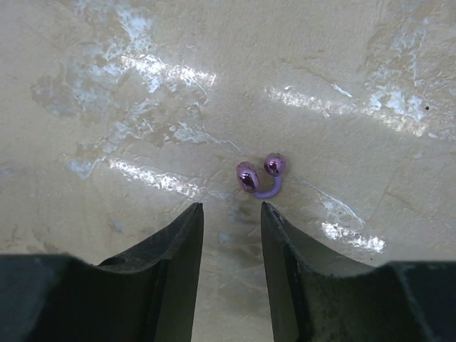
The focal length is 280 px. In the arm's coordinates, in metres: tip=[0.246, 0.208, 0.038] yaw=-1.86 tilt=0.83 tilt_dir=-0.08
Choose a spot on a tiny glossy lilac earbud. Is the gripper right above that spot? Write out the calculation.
Tiny glossy lilac earbud: pixel (246, 176)
Where the gripper would land: (240, 201)
Gap right in the picture: about 0.006 m
Gap up in the picture: about 0.016 m
Picture right, in the arm's axes = (cos(yaw), sin(yaw)) = (cos(-1.86), sin(-1.86)) = (-0.285, -0.958)
Picture up, in the arm's axes = (-sin(yaw), cos(yaw)) = (0.958, -0.285)
Move = gap right * picture right + gap up * picture up = 0.006 * (-0.285, -0.958) + 0.016 * (0.958, -0.285) = (0.014, -0.010) m
New position = tip + move = (0.246, 0.208) + (0.014, -0.010) = (0.260, 0.198) m
Distance to move = sqrt(0.014^2 + (-0.010)^2) = 0.017 m
Lined up (within 0.02 m)? 0.017 < 0.02, so yes
